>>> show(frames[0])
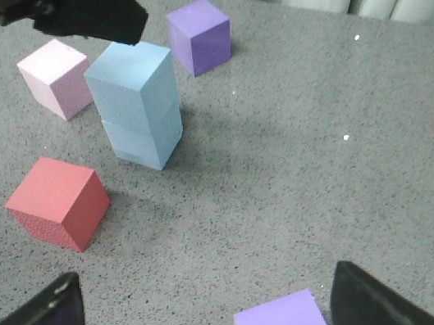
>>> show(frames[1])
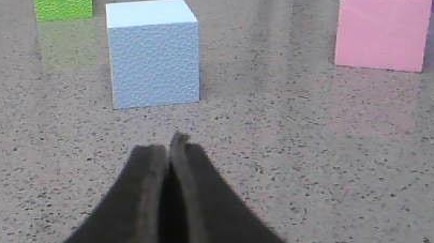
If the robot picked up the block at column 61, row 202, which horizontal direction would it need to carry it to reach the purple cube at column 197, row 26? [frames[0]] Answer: Right
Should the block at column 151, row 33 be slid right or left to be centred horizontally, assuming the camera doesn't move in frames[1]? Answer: Right
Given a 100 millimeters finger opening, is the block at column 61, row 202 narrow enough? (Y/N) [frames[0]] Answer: Y
